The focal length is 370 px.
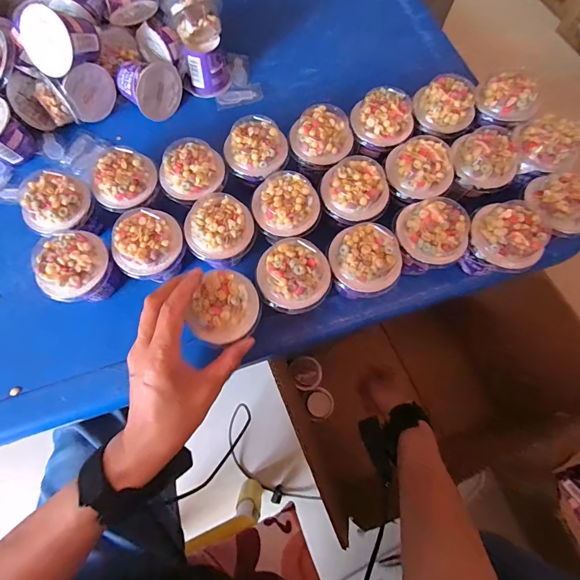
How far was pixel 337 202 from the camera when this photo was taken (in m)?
0.371

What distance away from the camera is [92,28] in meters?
0.409

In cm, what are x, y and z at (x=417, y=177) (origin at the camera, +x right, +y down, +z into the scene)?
(12.8, -11.5, 37.5)

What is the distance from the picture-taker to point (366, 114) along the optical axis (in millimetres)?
394

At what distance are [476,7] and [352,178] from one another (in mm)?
1826

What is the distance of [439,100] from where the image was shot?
0.405m

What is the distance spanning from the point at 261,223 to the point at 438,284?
0.208m

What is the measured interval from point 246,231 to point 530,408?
0.619m

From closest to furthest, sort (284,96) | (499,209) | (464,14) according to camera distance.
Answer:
(499,209), (284,96), (464,14)

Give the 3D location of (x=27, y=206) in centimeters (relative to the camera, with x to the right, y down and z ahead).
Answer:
(-26.2, -8.4, 34.5)

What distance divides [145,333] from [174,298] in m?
0.037

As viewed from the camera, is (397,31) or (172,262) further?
(397,31)

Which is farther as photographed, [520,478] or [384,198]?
[520,478]

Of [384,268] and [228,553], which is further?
[228,553]

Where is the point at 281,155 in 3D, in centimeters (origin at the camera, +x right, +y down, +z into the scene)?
(-0.9, -14.6, 38.8)

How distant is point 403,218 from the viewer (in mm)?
367

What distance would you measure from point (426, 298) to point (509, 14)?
1725 millimetres

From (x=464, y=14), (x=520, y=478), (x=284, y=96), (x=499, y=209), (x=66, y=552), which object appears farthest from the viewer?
(x=464, y=14)

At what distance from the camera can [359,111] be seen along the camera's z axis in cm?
40.0

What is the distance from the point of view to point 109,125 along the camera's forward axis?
1.544 feet

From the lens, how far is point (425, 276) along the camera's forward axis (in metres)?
0.408

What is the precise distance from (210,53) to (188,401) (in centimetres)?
41.8

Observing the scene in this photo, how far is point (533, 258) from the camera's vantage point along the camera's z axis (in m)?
0.363
